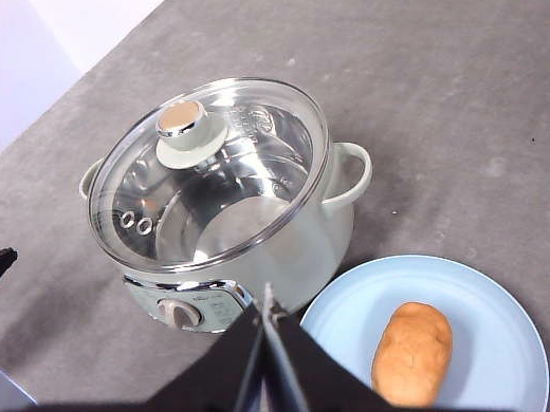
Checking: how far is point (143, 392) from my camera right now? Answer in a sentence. In camera coordinates, point (143, 392) has a depth of 47.0cm.
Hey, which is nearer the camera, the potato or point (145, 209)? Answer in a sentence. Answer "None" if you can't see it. In the depth comparison of the potato and point (145, 209), the closer one is the potato.
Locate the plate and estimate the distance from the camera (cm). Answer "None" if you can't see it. (489, 307), 41.2cm
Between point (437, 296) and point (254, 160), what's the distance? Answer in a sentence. The distance of point (437, 296) from point (254, 160) is about 24.7cm.
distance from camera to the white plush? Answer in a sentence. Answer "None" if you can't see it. None
